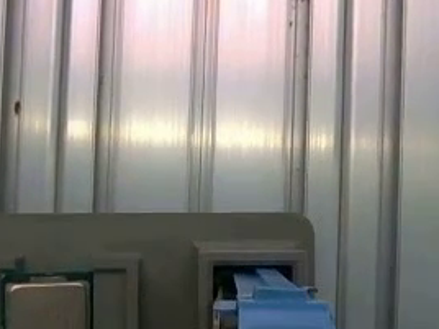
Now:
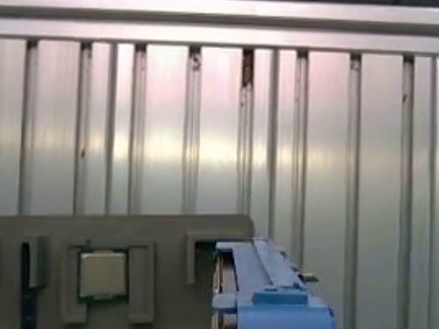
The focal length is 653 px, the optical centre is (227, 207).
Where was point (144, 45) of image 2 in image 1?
out of view
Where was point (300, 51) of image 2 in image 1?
out of view
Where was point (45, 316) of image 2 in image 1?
out of view
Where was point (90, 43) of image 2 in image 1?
out of view
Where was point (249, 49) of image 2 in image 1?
out of view
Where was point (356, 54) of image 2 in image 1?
out of view
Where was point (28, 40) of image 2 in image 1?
out of view
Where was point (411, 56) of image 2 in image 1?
out of view
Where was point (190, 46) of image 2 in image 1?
out of view
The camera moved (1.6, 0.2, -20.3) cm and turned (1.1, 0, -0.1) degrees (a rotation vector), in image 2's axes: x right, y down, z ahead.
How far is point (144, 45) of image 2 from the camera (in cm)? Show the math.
Same point in image 1: out of view, so can't triangulate
Depth by eye ≈ 48.4 cm
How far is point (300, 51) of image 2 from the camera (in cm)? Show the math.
Same point in image 1: out of view, so can't triangulate
Depth by eye ≈ 48.9 cm
